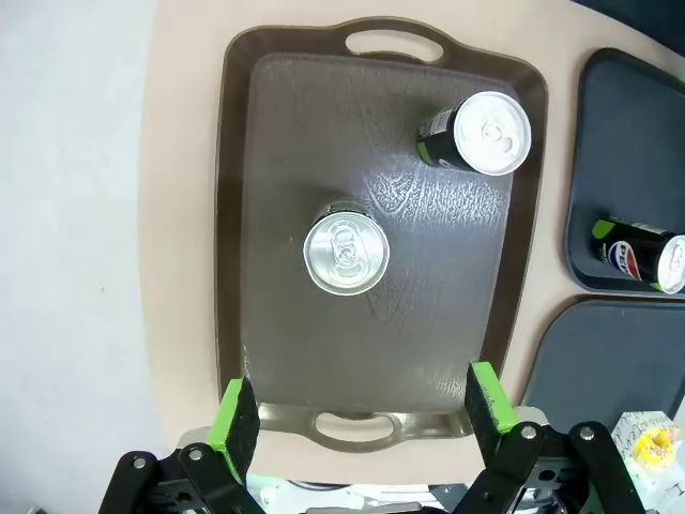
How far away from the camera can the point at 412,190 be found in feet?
1.120

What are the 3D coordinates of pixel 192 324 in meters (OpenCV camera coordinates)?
(-0.157, 0.065, 0.382)

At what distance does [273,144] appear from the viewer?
32.9 centimetres

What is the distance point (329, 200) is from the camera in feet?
1.127

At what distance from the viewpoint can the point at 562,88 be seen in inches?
12.49

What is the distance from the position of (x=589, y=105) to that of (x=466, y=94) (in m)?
0.142

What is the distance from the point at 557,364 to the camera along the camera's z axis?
1.316 ft

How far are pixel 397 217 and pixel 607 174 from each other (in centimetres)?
23.9

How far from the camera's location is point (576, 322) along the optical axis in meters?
0.386

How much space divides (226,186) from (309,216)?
0.260 feet

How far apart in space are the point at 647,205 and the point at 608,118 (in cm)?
11.4

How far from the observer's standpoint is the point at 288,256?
0.358 meters

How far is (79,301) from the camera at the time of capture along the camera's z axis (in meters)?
0.540

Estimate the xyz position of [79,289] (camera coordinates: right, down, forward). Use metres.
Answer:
(-0.431, 0.045, 0.534)

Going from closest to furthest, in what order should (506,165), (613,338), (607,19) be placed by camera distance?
(506,165)
(607,19)
(613,338)

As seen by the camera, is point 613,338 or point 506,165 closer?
point 506,165

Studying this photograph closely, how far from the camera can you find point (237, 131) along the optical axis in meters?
0.317

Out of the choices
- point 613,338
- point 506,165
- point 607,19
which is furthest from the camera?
point 613,338

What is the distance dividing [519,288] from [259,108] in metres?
0.294

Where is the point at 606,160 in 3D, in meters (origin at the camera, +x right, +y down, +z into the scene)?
(0.280, -0.108, 0.335)

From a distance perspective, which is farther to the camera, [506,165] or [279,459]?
[279,459]

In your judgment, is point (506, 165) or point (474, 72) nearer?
point (506, 165)

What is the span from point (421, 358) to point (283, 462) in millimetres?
226
